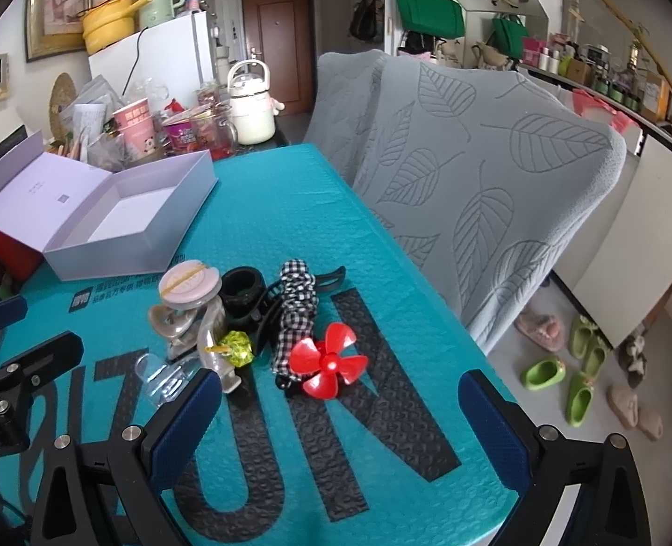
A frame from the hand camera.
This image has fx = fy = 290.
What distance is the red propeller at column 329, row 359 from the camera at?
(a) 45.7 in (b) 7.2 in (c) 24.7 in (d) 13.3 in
b
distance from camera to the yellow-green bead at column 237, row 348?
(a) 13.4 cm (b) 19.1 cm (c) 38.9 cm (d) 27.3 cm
b
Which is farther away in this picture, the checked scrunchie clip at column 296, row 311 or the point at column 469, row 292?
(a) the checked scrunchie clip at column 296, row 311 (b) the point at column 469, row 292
b
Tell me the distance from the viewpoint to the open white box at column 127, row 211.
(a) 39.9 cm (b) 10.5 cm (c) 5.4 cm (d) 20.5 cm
a
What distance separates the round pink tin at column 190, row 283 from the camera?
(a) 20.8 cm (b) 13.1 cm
a
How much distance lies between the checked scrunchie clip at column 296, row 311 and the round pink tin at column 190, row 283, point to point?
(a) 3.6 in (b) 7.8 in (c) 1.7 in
a
